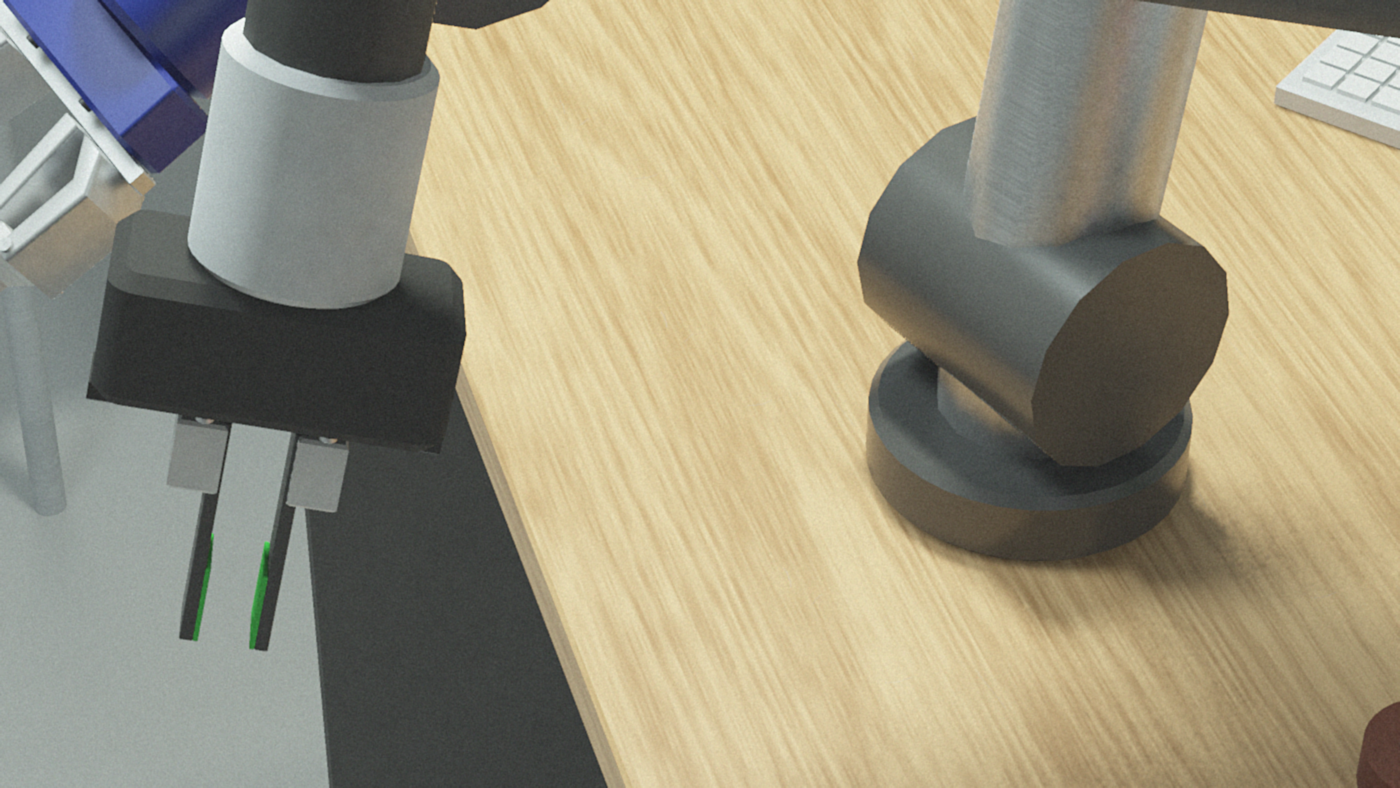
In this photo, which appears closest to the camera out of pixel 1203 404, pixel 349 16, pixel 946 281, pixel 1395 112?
pixel 349 16

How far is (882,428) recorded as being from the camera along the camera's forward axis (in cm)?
134.4

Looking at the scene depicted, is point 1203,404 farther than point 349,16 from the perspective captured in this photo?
Yes

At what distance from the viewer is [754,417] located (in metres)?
1.403

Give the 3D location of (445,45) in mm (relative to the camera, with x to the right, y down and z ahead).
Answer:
(-132, -181, 1645)

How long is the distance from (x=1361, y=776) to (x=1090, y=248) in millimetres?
231

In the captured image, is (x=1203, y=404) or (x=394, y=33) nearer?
(x=394, y=33)

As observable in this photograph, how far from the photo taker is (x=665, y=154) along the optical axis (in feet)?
5.140

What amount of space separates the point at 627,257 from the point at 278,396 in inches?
25.51

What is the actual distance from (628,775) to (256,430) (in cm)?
161.7

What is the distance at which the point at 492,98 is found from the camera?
1605mm

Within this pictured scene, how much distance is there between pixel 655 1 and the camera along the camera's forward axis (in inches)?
66.19

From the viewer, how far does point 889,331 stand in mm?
1454

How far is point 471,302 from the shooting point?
1.468m

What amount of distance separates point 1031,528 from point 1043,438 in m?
0.050

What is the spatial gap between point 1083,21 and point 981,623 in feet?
0.830

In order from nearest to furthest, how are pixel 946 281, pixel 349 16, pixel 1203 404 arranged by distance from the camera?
pixel 349 16, pixel 946 281, pixel 1203 404

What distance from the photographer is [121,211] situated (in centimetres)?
95.4

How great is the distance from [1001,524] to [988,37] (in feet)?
1.374

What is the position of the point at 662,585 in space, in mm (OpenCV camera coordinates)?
(-16, 79, 1314)

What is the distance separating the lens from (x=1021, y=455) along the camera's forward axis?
4.354ft

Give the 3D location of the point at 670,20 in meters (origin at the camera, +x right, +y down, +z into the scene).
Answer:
(-0.015, -0.196, 1.666)
